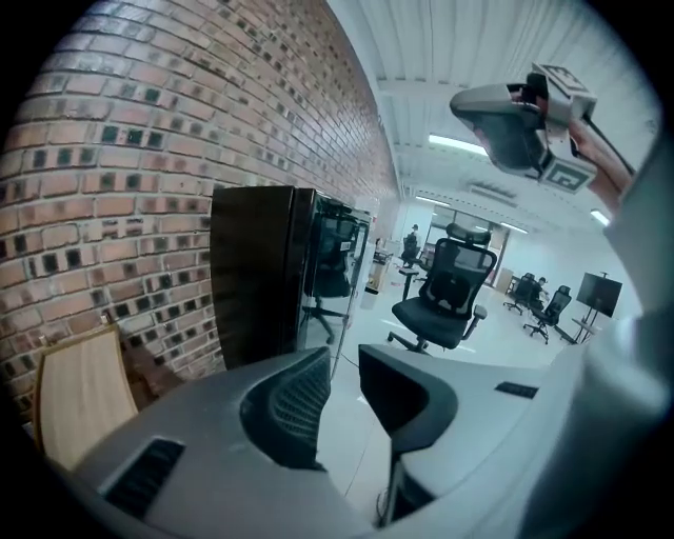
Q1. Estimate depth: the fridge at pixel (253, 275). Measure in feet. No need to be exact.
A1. 1 foot

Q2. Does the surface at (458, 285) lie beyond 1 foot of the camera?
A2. yes

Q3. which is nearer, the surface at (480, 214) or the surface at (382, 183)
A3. the surface at (382, 183)

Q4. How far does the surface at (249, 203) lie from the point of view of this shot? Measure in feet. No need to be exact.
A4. 1 foot

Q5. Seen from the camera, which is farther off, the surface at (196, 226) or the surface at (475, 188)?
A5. the surface at (475, 188)

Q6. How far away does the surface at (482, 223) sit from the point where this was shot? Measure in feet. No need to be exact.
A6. 13 feet

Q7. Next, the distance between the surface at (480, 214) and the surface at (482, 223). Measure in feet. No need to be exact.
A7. 1 foot

